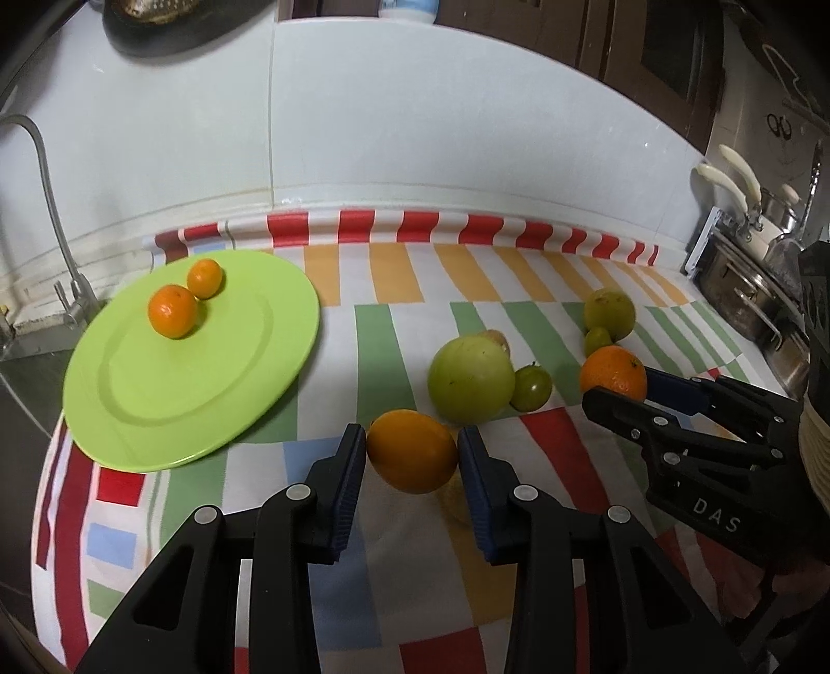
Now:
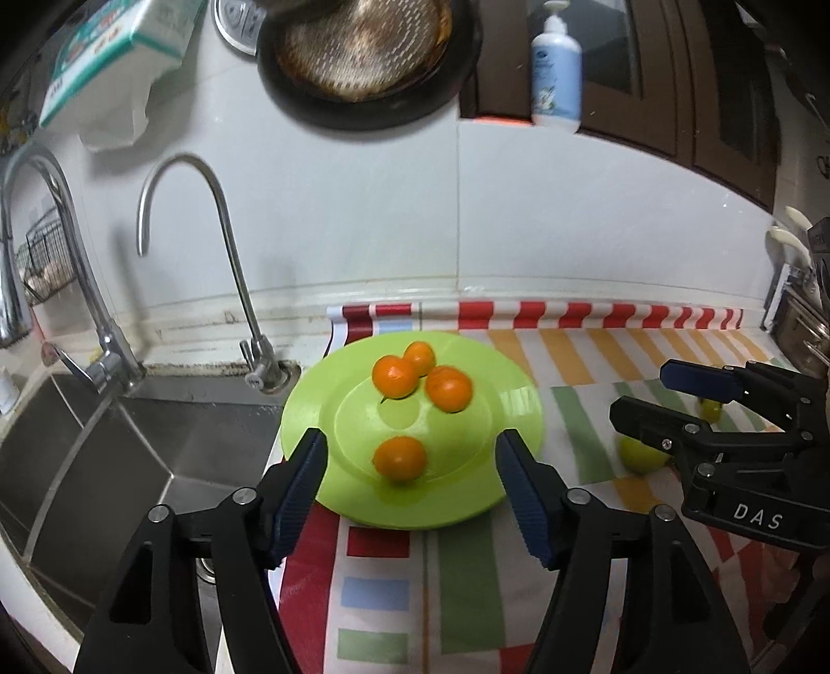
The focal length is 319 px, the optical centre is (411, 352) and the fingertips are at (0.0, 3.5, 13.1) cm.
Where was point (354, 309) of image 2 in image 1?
[165, 236]
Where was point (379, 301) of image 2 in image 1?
[188, 224]
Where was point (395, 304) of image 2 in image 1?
[202, 225]
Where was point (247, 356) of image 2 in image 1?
[63, 299]
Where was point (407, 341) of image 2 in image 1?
[194, 262]
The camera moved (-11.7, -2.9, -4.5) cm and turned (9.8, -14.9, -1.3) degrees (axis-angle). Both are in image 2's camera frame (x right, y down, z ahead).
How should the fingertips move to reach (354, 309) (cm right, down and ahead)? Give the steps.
In image 1: (165, 236)
Lens distortion: too large to triangulate
Depth ≈ 36.7 cm
Right of the camera ≈ -6.7 cm
Down from the camera ≈ -5.1 cm
Offset = (right, down, depth) - fingertips = (-6.7, -5.1, 36.7) - (0.0, 3.5, 13.1) = (-6.7, -8.6, 23.6) cm
Between the fingers? no
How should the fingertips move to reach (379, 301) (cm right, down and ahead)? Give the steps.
In image 1: (188, 224)
Lens distortion: too large to triangulate
Depth ≈ 37.2 cm
Right of the camera = (x - centre x) · depth / focal length = (379 - 411) · 37.2 / 319 = -3.7 cm
Down from the camera = (y - centre y) · depth / focal length = (301 - 352) · 37.2 / 319 = -5.9 cm
Offset = (right, down, depth) - fingertips = (-3.7, -5.9, 37.2) - (0.0, 3.5, 13.1) = (-3.7, -9.4, 24.1) cm
Between the fingers? no
